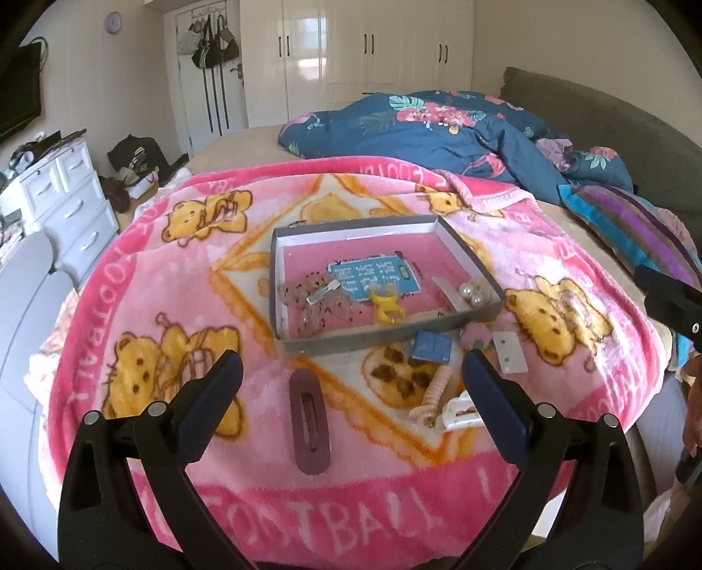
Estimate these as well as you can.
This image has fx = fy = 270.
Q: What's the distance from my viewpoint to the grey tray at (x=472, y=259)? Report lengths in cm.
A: 40.2
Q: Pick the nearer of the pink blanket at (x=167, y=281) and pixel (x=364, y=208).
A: pink blanket at (x=167, y=281)
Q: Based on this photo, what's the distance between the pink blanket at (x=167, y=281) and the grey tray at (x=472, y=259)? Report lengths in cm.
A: 50.0
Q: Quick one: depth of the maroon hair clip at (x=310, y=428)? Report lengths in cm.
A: 22.4
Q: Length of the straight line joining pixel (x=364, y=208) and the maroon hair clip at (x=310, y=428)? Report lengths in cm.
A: 45.1
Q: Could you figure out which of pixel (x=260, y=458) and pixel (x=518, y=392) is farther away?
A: pixel (x=260, y=458)
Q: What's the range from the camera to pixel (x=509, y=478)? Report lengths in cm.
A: 18.4
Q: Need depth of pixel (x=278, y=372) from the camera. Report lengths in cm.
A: 28.5
